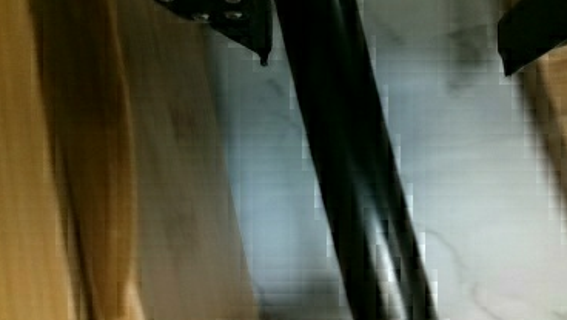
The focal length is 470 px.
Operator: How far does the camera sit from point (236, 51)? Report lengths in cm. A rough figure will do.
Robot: About 22 centimeters.
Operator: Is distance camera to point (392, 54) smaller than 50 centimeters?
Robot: yes
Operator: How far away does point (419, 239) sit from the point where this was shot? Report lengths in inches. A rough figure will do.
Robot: 8 inches or so.
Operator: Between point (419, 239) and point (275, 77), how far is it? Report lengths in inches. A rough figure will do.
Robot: Around 4 inches.
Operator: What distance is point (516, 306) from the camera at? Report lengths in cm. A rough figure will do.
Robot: Roughly 20 centimeters from the viewpoint.
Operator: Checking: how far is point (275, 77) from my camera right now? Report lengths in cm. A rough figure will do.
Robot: It's about 21 centimeters away.
